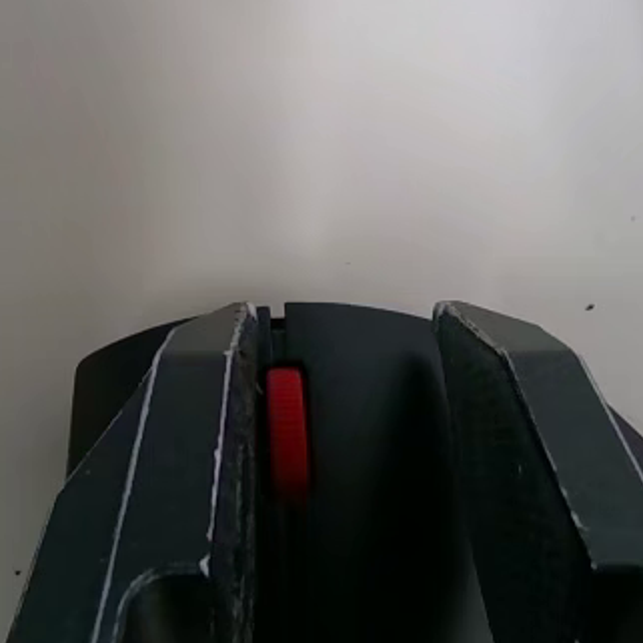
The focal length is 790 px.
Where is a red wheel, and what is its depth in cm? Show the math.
Pixel: (285, 425)
Endpoints: (284, 366), (290, 499)
Size in pixels = √((290 - 284)² + (499 - 366)²) = 133 px
Physical size ≈ 1.6 cm
Depth = focal length × physical size / size in pixels = 790 × 1.6 / 133 = 9.5 cm
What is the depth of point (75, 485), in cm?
6.4
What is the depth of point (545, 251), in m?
0.122
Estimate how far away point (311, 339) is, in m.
0.108
